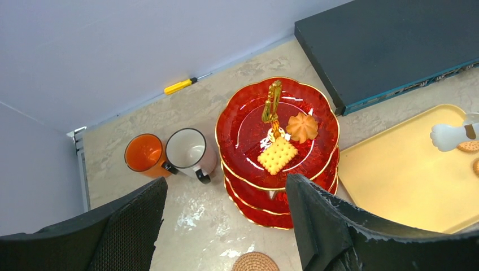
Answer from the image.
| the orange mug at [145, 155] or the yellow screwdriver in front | The orange mug. |
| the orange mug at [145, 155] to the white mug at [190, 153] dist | 11 cm. |
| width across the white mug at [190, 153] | 11 cm. |
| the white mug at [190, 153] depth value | 55 cm. |
